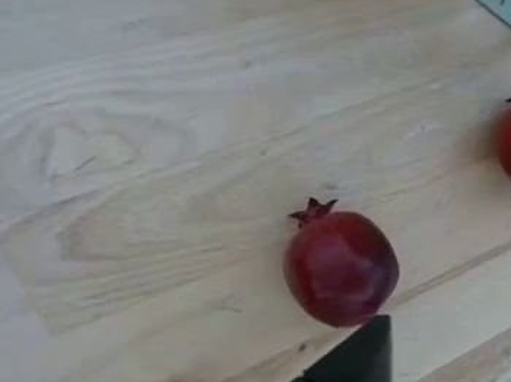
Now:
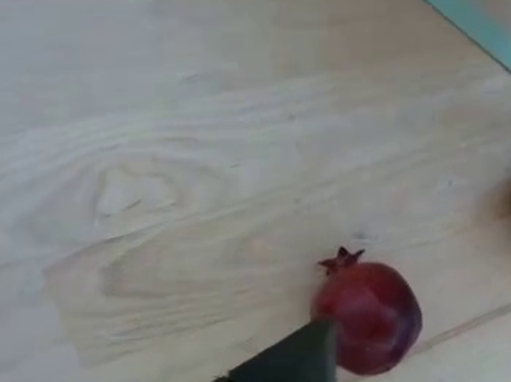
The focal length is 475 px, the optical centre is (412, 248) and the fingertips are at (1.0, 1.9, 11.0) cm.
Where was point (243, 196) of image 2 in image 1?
[203, 149]
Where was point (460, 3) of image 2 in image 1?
out of view
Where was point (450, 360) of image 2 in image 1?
[432, 310]
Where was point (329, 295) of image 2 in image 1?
[300, 248]
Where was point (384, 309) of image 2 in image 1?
[359, 260]
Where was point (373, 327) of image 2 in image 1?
[347, 278]
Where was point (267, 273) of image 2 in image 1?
[237, 229]
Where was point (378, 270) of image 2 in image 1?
[351, 220]
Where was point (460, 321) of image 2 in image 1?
[441, 270]
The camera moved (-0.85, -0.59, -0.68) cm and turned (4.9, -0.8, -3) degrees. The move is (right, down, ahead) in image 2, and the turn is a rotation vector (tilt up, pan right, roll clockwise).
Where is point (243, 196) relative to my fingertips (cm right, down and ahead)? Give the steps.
Match in image 1: (203, 149)
Lens distortion: small
Without the rotation = (203, 149) rotated by (-4.9, 0.8, 3) degrees = (218, 181)
Shift in x = 218 - 243 = -25 px
Pixels from centre = 218 - 412 = -194 px
Depth = (focal length * move right - pixels from centre * move ahead) / shift = (475 * (-0.85) - (-194) * (-0.68)) / (-25) = (-403.75 - 131.92) / (-25) = -535.67 / (-25) = 21.4 cm
Right of the camera = (x - centre x) * depth / focal length = (243 - 412) * 21.4 / 475 = -7.6 cm
Down from the camera = (y - centre y) * depth / focal length = (196 - 248) * 21.4 / 475 = -2.3 cm
From the fingertips = (right, down, depth) - fingertips = (-7.6, -2.3, 21.4) - (1.0, 1.9, 11.0) = (-8.6, -4.2, 10.4) cm
Between the fingers? no
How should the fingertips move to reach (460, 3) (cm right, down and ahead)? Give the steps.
Match in image 1: out of view, so can't triangulate
Depth by eye: about 24.8 cm
Right of the camera = (x - centre x) * depth / focal length = (460 - 412) * 24.8 / 475 = 2.5 cm
Down from the camera = (y - centre y) * depth / focal length = (3 - 248) * 24.8 / 475 = -12.8 cm
From the fingertips = (right, down, depth) - fingertips = (2.5, -12.8, 24.8) - (1.0, 1.9, 11.0) = (1.5, -14.7, 13.8) cm
Between the fingers? no
